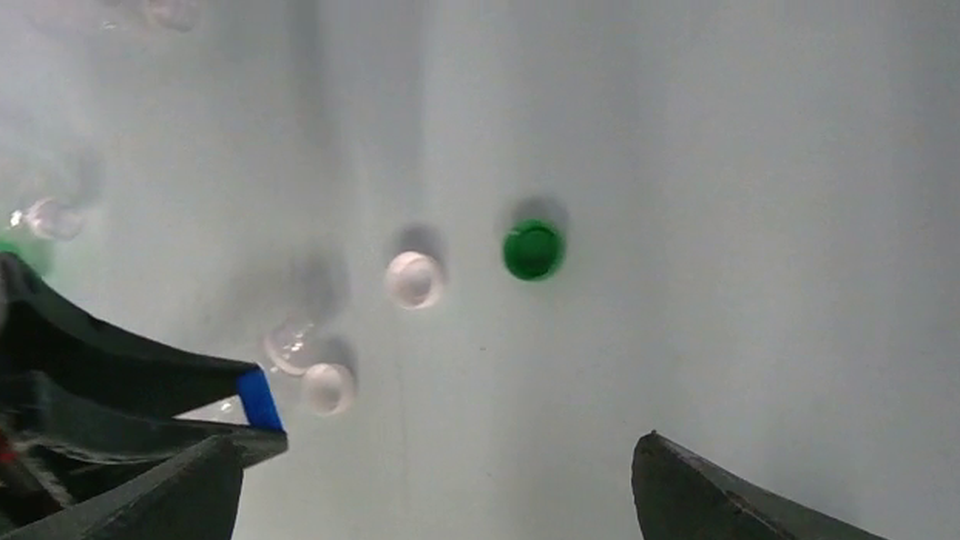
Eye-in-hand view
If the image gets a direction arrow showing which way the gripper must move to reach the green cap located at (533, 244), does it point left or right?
Right.
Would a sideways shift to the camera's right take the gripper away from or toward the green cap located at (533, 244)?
Toward.
